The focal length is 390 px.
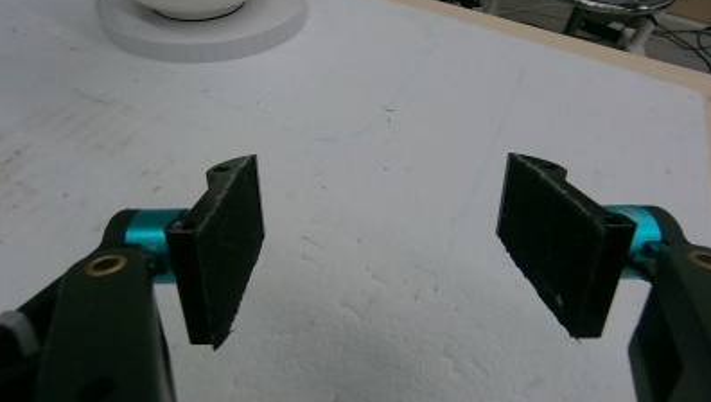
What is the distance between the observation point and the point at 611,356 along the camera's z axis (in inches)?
6.18

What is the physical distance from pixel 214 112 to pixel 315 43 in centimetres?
10.7

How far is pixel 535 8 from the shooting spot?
175.5 centimetres

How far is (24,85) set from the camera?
249 millimetres

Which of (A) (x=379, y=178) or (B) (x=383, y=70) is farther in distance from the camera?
(B) (x=383, y=70)

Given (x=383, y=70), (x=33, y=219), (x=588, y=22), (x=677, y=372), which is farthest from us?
(x=588, y=22)

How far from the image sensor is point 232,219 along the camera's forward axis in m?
0.091

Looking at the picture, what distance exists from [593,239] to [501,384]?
0.303 feet

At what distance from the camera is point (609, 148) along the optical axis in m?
0.243

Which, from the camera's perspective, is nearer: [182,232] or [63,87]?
[182,232]

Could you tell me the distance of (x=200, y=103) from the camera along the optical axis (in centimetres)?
24.6

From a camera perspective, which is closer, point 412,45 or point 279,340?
point 279,340

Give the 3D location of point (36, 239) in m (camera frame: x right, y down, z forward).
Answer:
(-0.146, 0.018, 0.174)

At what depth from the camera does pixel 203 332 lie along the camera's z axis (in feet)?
0.259

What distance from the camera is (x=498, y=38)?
32.6cm

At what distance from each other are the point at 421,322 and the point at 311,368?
0.158 feet

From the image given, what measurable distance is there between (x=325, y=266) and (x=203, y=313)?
0.100m

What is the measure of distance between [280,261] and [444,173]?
0.103 meters

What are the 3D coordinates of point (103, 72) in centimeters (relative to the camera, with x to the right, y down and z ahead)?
(-17.3, -8.8, 26.2)

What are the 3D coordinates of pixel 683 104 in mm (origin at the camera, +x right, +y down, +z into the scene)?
(232, -68, 278)

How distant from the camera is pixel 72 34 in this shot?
29.3 cm

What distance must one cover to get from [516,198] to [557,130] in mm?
172

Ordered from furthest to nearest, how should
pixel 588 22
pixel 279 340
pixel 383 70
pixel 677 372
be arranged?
pixel 588 22 → pixel 383 70 → pixel 279 340 → pixel 677 372
